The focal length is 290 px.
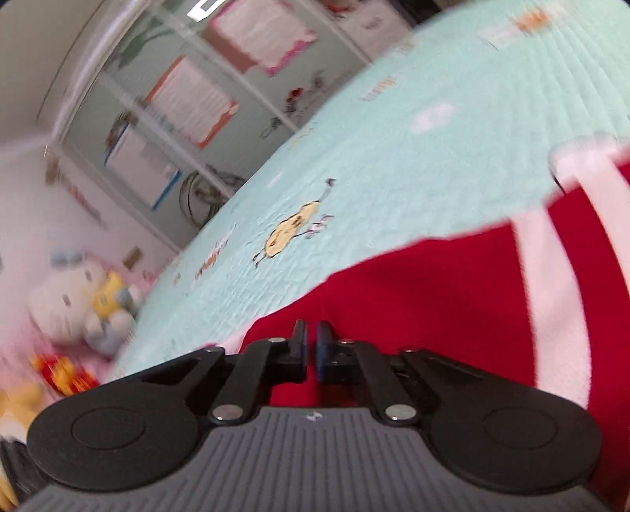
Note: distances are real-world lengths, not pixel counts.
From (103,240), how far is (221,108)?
124.9 centimetres

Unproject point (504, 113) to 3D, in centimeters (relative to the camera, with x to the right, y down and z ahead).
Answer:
(16.3, -12.5, 19.2)

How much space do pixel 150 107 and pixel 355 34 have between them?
5.038ft

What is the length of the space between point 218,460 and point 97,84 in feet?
8.74

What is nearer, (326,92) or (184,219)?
(326,92)

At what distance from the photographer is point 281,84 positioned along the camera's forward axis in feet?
5.55

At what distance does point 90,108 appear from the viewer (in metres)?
1.61

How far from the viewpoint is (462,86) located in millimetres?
295

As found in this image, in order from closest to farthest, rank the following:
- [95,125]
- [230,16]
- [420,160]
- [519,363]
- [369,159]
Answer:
[519,363] < [420,160] < [369,159] < [230,16] < [95,125]

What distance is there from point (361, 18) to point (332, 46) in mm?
301

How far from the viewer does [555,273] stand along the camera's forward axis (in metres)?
0.10

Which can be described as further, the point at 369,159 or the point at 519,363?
the point at 369,159

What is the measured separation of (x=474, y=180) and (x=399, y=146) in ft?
0.49

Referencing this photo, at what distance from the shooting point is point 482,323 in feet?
0.32

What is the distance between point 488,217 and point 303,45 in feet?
6.45

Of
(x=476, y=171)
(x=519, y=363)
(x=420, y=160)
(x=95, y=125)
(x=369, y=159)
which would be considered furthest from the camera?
(x=95, y=125)

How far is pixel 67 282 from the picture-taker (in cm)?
94.4

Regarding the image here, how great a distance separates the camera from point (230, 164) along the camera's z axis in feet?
6.46

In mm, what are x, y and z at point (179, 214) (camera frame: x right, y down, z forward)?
(-1085, -343, 2140)

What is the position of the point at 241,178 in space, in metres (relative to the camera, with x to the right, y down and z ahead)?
(-0.542, -0.579, 2.032)

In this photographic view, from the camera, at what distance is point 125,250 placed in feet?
5.96

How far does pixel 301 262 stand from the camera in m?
0.28

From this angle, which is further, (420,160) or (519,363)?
(420,160)
